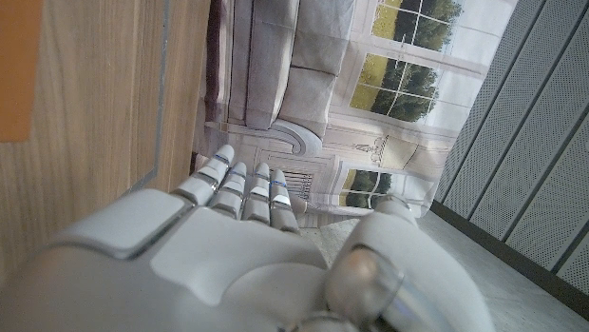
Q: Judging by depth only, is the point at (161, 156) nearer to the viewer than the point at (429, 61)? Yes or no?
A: Yes.
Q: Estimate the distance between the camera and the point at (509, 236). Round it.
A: 105 cm.
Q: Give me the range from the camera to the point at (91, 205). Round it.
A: 25 cm.
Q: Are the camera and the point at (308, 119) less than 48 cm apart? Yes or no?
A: No.
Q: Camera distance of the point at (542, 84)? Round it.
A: 110 cm.
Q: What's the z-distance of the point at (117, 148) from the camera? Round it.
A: 28 cm.
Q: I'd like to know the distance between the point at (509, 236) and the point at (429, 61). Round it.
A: 101 cm.
